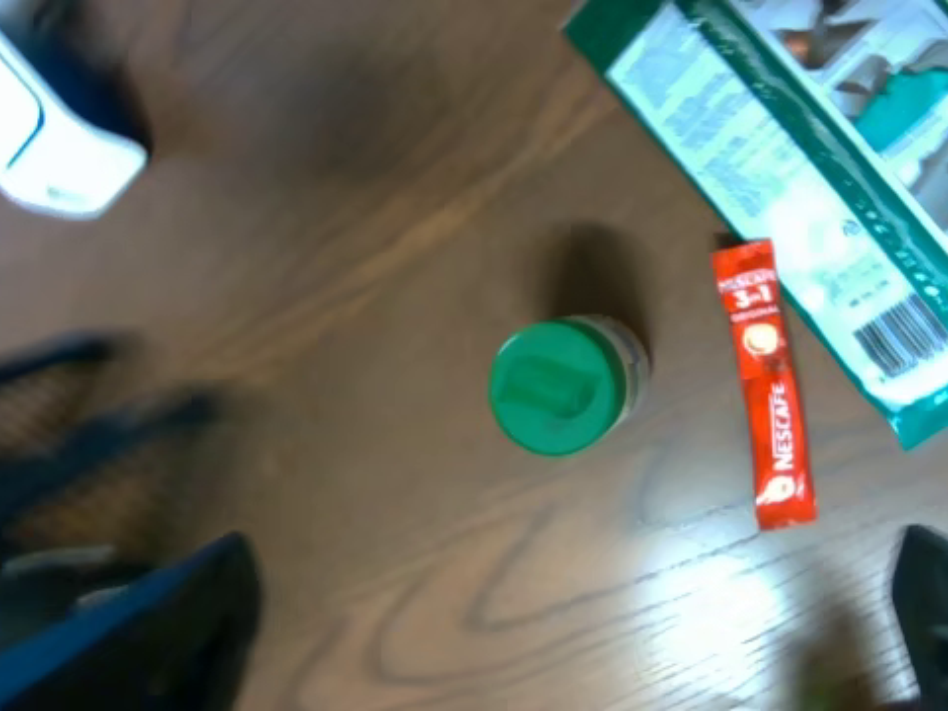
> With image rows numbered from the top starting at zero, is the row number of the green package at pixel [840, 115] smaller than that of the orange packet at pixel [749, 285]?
Yes.
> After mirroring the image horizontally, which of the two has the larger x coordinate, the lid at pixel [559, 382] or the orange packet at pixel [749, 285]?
The lid.
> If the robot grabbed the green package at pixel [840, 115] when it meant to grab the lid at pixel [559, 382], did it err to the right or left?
Right.
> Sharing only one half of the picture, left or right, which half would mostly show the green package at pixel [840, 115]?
Right.
